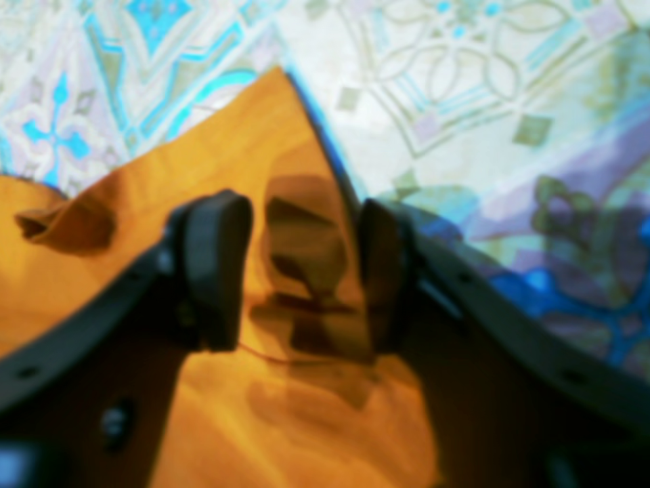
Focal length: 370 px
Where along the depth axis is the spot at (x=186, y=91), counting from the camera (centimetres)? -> 14.3 centimetres, roughly.
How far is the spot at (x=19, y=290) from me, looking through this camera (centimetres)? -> Estimated at 18.6 centimetres.
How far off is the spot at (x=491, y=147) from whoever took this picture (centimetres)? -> The camera is 10.2 centimetres from the spot at (x=491, y=147).
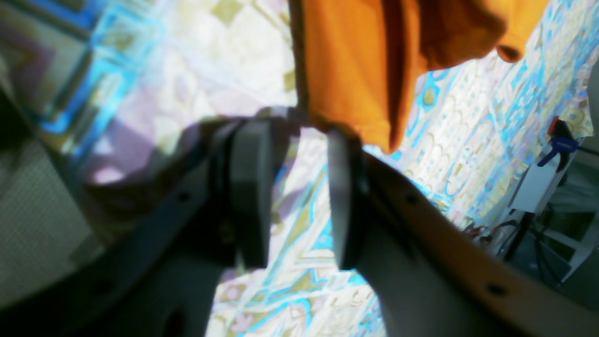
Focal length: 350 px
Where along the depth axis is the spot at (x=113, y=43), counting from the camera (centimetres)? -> 7.8 centimetres, roughly.
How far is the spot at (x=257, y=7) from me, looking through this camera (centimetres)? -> Estimated at 9.7 centimetres.
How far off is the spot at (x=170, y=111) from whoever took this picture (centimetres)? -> The camera is 9.4 centimetres from the spot at (x=170, y=111).
